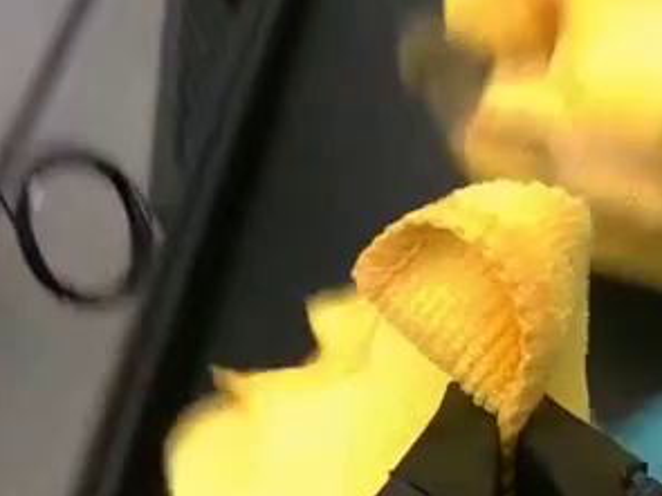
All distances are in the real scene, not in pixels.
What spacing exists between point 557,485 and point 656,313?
0.211 meters

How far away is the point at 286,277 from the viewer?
322mm

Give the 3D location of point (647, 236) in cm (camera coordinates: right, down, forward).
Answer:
(9.8, -0.4, 21.4)

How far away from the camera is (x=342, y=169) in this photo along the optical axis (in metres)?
0.339

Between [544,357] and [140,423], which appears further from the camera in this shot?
[140,423]

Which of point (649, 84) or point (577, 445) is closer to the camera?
point (577, 445)

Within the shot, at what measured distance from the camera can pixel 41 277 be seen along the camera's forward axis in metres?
1.214

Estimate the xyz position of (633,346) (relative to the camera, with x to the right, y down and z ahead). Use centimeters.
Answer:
(11.1, 3.6, 25.3)

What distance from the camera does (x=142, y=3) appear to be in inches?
73.68

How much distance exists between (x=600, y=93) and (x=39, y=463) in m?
1.352

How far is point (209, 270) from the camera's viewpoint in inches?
13.15

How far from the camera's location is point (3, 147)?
5.853 feet

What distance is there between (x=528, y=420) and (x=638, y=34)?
13.1 centimetres

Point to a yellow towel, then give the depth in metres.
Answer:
(472, 292), 0.104 metres

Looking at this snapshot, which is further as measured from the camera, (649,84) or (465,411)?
(649,84)

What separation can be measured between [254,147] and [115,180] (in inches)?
43.08

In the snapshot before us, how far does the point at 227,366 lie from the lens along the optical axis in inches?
12.23

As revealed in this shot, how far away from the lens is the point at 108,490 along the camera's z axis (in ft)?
0.936
